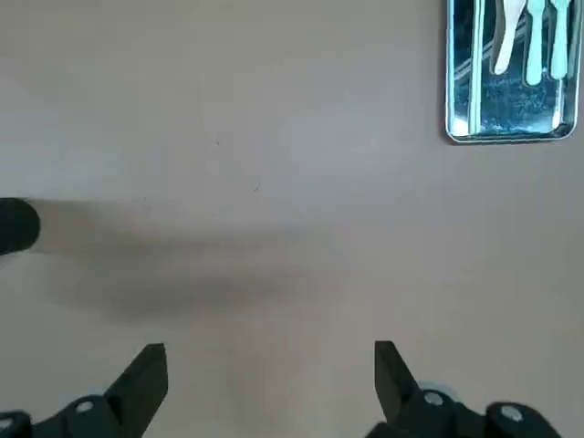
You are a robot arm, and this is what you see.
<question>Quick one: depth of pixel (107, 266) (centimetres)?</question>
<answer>Approximately 61 cm.</answer>
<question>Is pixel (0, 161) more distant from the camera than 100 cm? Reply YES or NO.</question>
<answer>NO</answer>
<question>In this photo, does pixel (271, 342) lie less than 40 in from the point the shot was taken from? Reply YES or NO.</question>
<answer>YES</answer>
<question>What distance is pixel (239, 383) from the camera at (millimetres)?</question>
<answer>Depth: 631 mm.</answer>
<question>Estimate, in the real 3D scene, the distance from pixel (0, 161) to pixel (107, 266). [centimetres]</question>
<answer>~25 cm</answer>
